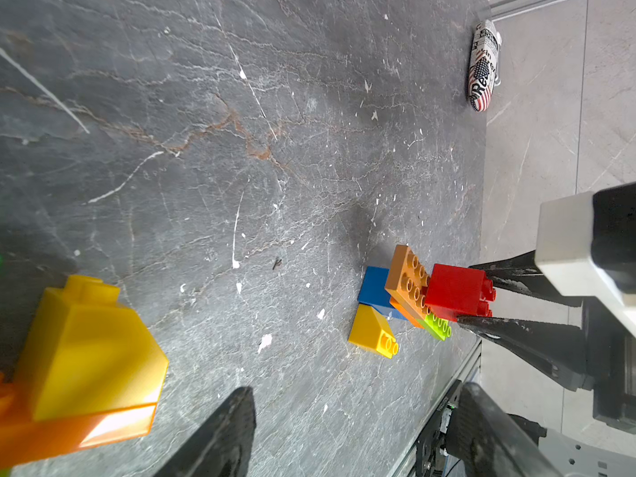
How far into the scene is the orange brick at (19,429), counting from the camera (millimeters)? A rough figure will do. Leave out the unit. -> 86
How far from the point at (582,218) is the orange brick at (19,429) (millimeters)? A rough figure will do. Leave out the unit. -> 179
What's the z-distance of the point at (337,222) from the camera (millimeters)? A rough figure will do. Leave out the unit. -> 231
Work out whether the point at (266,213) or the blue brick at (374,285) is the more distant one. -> blue brick at (374,285)
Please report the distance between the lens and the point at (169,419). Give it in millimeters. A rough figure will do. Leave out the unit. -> 146
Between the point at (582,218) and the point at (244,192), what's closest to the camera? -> point at (582,218)
